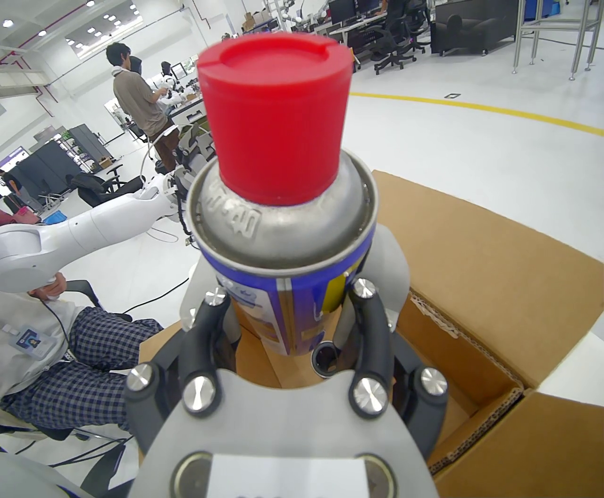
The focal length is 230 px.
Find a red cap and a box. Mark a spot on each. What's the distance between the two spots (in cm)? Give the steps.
Red cap: pixel (275, 92), depth: about 4.0 cm
Box: pixel (502, 300), depth: about 18.9 cm
Gap across the image: about 21.1 cm
Depth gap = 18.9 - 4.0 = 14.9 cm
Total distance = sqrt(gap across the image^2 + depth gap^2) = sqrt(21.1^2 + 14.9^2) = 25.8 cm
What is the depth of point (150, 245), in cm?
213.4
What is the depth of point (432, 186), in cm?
146.8
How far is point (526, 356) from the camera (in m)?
0.162
